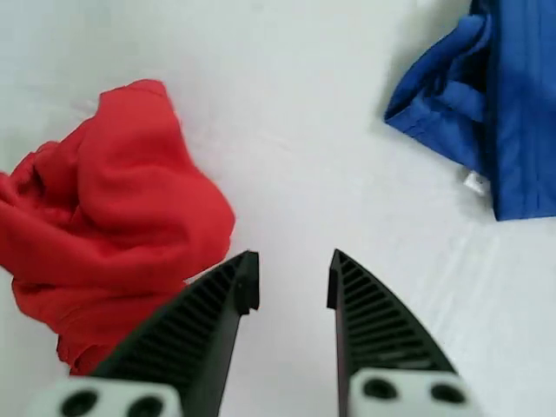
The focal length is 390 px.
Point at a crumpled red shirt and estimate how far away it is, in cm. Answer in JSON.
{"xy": [104, 218], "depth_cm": 21.3}
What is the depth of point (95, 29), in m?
0.27
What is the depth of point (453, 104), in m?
0.22
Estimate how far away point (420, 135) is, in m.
0.23
